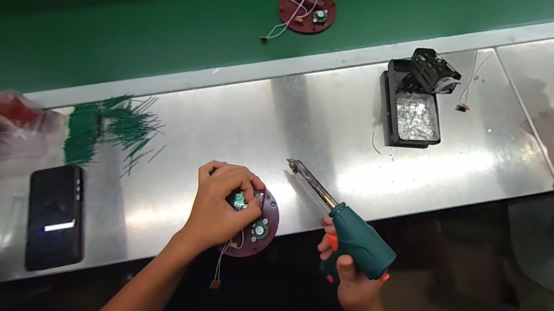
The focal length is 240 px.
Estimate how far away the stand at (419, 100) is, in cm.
40.6
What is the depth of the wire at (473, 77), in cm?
47.1
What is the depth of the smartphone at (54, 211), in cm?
39.9
